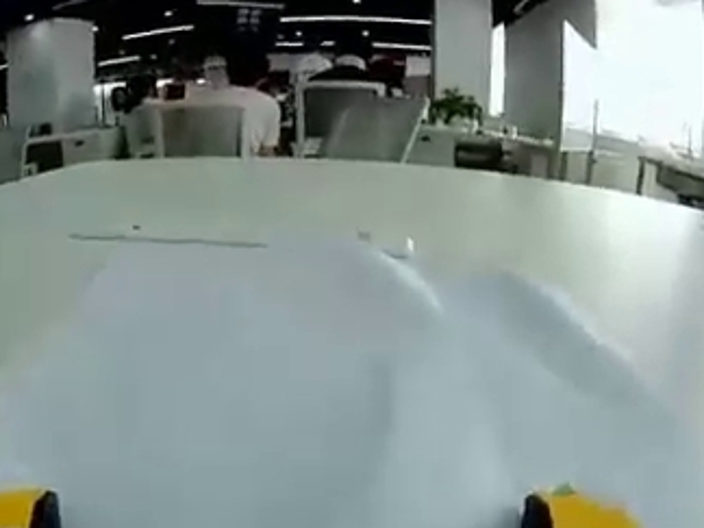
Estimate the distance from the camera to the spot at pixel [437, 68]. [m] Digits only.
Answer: 5.28
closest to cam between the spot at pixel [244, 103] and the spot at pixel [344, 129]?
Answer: spot at pixel [344, 129]
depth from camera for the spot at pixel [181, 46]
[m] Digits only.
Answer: 5.89
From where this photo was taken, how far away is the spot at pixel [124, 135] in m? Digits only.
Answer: 3.32
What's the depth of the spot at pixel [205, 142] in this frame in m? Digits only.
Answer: 2.05
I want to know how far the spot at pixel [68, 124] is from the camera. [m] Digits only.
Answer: 5.53
